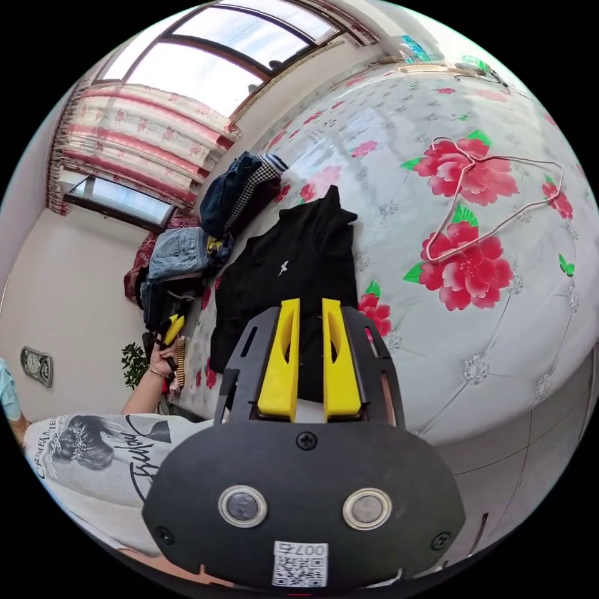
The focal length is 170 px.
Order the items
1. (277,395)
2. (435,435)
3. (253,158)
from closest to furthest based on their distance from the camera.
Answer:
1. (277,395)
2. (435,435)
3. (253,158)

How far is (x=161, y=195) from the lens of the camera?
1321 mm

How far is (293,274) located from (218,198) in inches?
19.17

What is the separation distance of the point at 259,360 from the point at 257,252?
49.2cm

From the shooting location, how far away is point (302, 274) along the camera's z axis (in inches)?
13.93

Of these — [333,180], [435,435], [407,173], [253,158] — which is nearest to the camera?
[435,435]

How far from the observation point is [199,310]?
35.20 inches

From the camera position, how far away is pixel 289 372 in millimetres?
73

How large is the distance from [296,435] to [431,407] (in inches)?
8.38

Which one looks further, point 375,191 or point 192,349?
point 192,349

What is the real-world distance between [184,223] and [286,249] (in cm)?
199.8

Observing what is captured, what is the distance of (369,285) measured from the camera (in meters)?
0.265

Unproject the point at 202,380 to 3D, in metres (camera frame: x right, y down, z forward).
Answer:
(-0.433, 0.322, 0.659)

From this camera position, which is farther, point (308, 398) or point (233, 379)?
point (308, 398)

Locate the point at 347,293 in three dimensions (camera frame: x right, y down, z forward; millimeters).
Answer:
(77, -23, 281)

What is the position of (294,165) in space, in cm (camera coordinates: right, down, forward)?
(-2.6, -58.7, 58.6)

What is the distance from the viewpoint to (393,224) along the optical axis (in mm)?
256

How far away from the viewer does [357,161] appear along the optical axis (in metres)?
0.348

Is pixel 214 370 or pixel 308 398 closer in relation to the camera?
pixel 308 398

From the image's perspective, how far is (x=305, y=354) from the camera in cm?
30.8

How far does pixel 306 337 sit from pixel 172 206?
2.388 metres

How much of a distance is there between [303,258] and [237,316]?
0.288 metres

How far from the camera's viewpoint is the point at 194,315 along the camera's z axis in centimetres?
96.2
